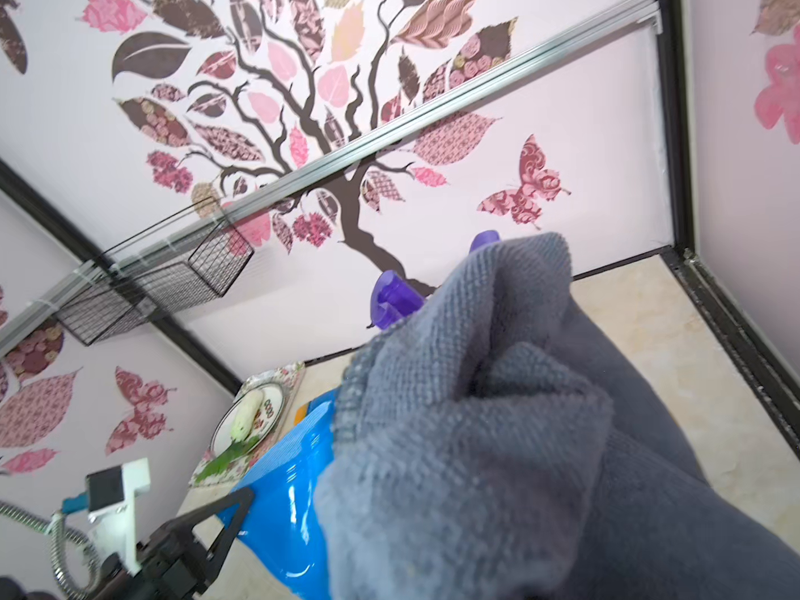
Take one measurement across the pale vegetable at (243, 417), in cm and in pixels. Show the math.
Real size ≈ 13.7 cm
Endpoints: (234, 441), (255, 390)
Apparent size = √((255 − 234)² + (441 − 390)²) = 55 px
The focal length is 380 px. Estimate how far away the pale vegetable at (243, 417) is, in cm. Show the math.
Depth = focal length × real size / apparent size = 380 × 13.7 / 55 = 94.7 cm
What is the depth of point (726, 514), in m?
0.10
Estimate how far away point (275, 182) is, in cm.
77.4
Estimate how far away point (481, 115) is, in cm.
70.3
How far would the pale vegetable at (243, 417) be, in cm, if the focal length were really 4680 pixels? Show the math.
Depth = focal length × real size / apparent size = 4680 × 13.7 / 55 = 1165.7 cm
